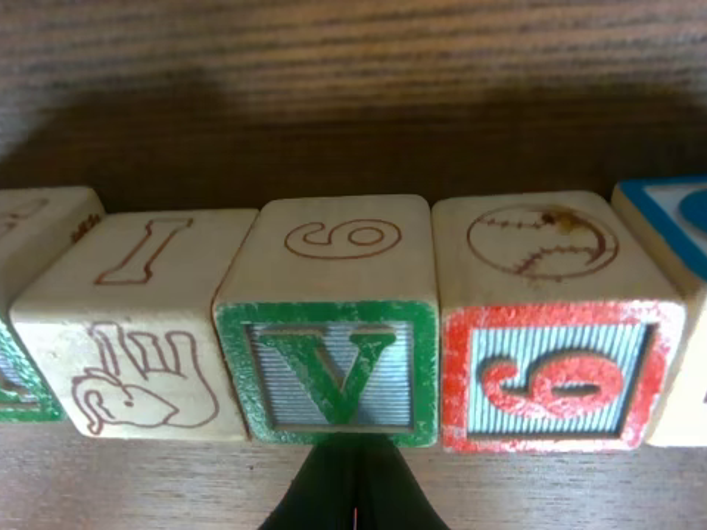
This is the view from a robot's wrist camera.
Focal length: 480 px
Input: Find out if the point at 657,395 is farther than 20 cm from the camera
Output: Nope.
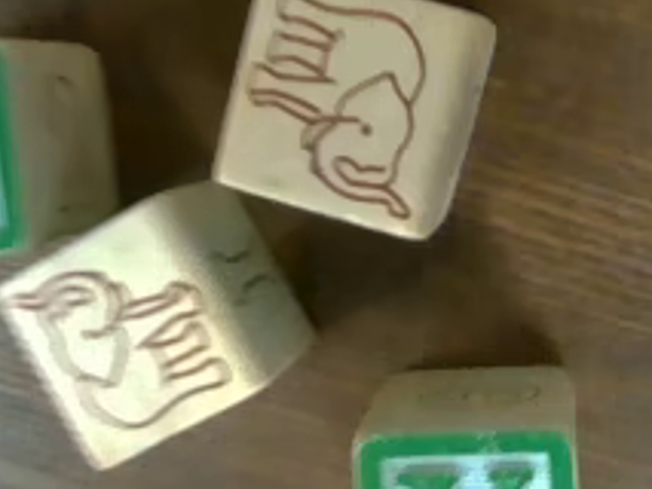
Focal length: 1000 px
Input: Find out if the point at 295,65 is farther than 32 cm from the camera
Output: Nope.
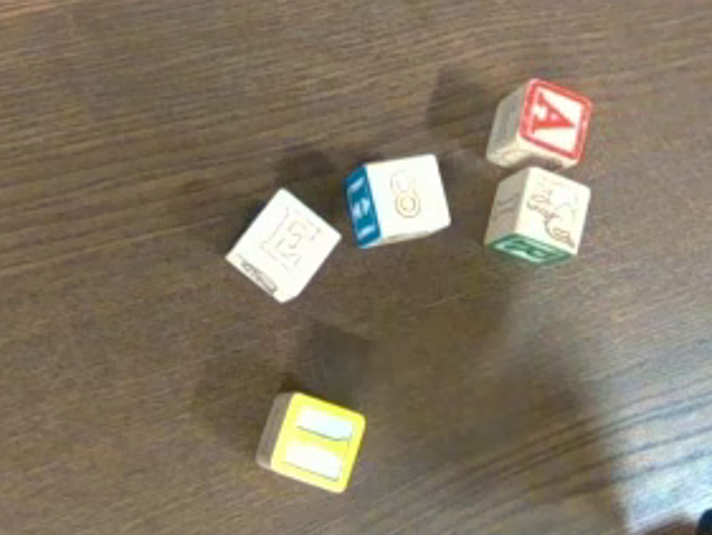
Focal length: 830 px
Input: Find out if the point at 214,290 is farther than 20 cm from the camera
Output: Yep.
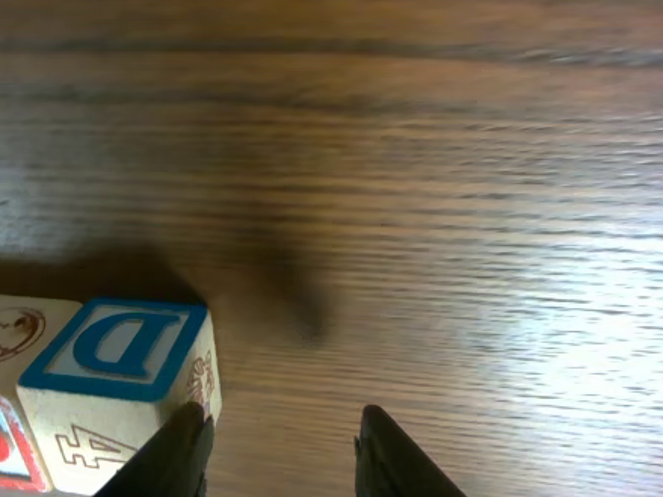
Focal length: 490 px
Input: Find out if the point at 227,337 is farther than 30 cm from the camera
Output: Nope.
